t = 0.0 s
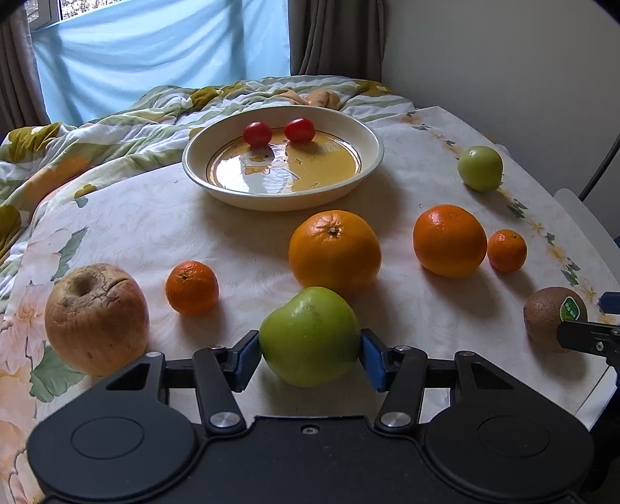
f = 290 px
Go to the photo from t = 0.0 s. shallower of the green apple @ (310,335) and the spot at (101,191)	The green apple @ (310,335).
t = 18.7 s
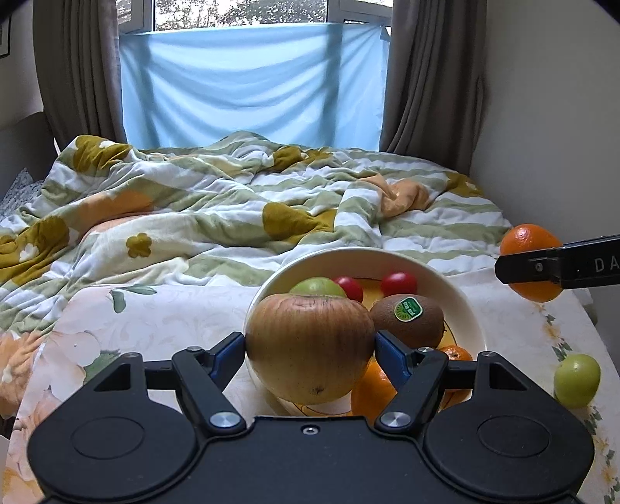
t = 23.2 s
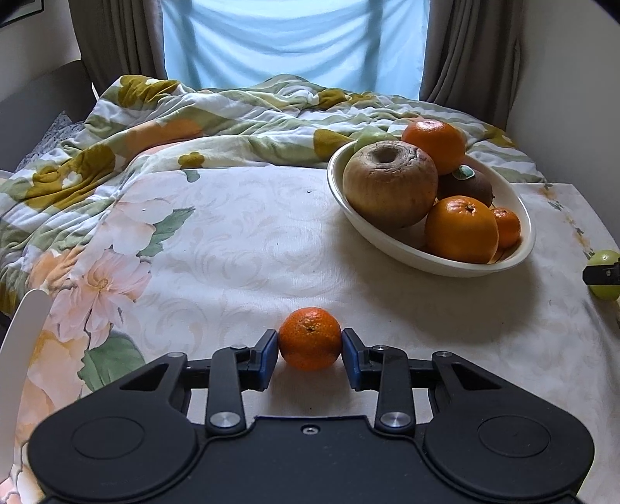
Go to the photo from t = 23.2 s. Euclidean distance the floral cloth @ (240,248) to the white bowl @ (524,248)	0.226 metres.
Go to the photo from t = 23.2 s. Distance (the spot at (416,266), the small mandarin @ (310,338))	0.097 metres.
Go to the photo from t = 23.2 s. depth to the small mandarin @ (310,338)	0.136 metres.
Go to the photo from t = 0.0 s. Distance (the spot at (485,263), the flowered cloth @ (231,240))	0.211 metres.
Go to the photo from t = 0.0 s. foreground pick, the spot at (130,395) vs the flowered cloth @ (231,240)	The spot at (130,395).
